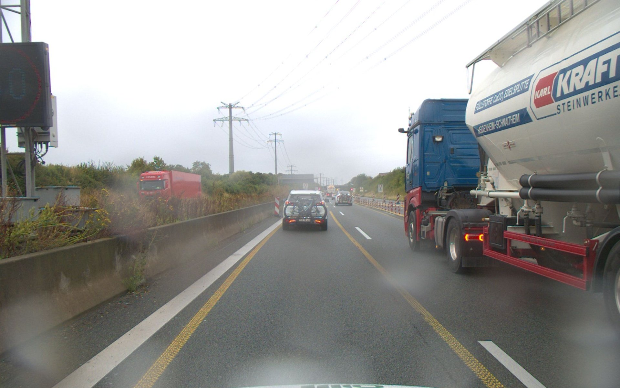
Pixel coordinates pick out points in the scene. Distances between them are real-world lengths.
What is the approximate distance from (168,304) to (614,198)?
553 cm

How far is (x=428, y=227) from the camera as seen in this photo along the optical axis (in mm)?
12497

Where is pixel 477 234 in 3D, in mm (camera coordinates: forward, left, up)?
(9061, -2818, -725)

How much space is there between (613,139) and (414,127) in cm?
892

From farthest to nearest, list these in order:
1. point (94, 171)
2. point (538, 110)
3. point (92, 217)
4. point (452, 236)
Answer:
1. point (94, 171)
2. point (452, 236)
3. point (92, 217)
4. point (538, 110)

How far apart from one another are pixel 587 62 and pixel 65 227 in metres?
6.26

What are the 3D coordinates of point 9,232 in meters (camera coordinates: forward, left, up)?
(5.64, 3.30, -0.43)

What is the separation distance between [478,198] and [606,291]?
286 inches

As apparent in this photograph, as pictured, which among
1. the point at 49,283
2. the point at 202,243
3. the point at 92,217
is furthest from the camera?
the point at 202,243

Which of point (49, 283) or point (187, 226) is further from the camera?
point (187, 226)

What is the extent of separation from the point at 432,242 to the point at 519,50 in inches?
231

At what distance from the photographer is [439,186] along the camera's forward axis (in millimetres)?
12631

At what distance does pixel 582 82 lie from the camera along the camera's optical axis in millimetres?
5522

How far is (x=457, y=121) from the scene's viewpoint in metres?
12.8

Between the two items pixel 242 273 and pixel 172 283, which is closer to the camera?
pixel 172 283

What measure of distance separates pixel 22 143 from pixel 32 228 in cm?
251

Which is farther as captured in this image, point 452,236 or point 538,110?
point 452,236

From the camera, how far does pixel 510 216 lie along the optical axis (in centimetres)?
853

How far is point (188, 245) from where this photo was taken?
38.8ft

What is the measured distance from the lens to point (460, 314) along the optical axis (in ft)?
21.9

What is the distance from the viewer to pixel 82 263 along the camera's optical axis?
6.61 metres

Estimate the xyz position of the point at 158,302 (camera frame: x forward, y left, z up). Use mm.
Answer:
(7279, 2194, -1480)

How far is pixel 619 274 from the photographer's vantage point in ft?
16.3
